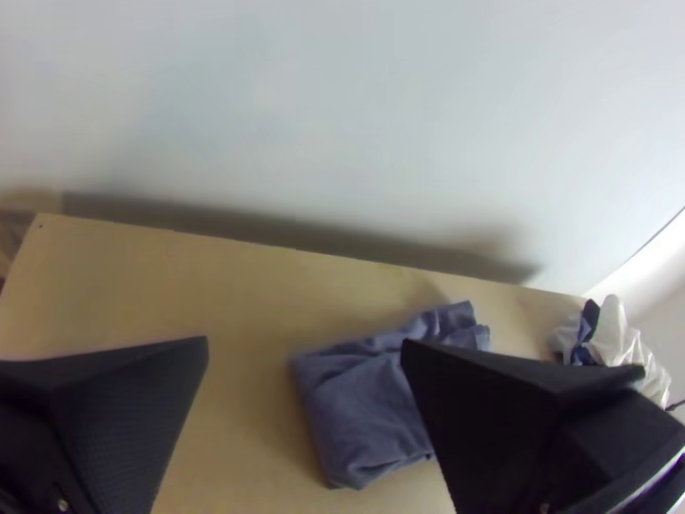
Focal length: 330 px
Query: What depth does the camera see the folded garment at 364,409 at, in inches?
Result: 13.7in
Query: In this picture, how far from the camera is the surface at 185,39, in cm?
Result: 30.5cm
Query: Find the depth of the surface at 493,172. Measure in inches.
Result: 20.8in
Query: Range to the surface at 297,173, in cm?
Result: 51.7cm
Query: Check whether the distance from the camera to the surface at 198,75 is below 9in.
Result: no
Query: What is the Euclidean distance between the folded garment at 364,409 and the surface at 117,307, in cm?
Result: 33.3cm
